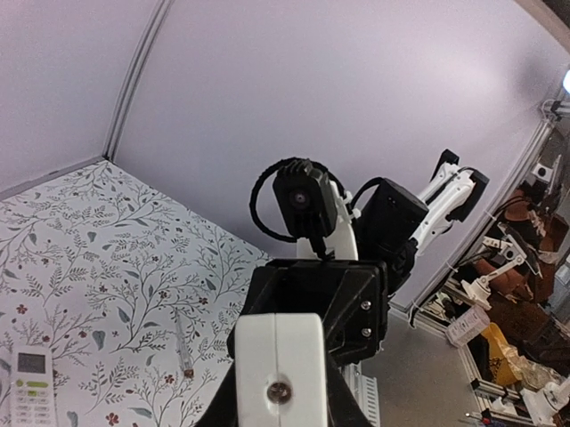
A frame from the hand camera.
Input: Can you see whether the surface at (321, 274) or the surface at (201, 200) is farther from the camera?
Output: surface at (201, 200)
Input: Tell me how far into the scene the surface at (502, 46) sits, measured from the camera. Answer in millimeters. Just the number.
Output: 549
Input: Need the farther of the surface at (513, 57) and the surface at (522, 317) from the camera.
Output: surface at (522, 317)
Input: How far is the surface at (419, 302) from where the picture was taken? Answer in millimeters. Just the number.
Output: 826
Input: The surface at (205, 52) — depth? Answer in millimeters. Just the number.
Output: 676
